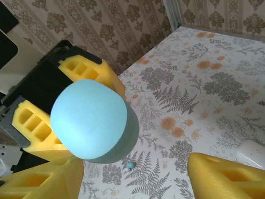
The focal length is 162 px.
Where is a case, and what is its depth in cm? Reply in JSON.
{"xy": [91, 120], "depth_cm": 8.6}
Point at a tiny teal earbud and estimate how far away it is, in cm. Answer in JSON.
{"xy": [129, 166], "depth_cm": 40.8}
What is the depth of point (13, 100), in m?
0.136
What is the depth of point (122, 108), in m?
0.087
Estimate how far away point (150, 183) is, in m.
0.370
